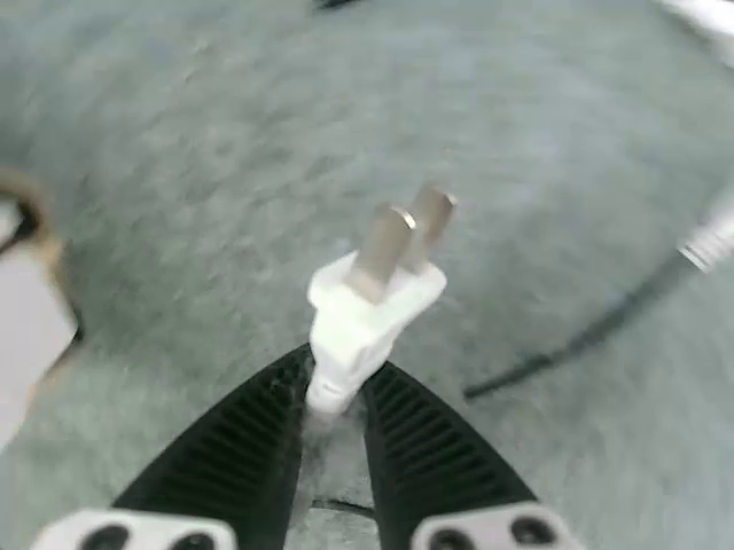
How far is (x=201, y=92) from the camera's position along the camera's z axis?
0.637 ft

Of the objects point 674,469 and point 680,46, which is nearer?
point 680,46

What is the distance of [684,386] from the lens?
274mm

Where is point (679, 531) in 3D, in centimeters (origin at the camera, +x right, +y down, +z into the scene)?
(19.0, 16.1, 32.5)

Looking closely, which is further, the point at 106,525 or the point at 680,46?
the point at 680,46

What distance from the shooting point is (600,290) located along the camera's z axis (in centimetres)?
24.4

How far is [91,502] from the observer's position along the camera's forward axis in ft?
0.909

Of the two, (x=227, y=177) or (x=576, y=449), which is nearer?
(x=227, y=177)

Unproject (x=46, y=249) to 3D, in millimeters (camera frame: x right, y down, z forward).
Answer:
(-137, -11, 215)

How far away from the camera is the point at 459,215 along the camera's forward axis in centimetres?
22.3

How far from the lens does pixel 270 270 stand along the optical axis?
0.227 m

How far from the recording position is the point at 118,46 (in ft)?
0.608

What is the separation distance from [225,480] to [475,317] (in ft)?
0.574

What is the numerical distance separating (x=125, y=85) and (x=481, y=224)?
150 millimetres

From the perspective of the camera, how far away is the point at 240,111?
0.650 feet

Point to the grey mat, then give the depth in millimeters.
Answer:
[173,138], 200 millimeters

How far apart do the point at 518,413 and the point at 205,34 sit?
0.226 meters

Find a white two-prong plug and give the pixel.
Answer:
(365, 311)

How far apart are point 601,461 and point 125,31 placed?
1.011 feet
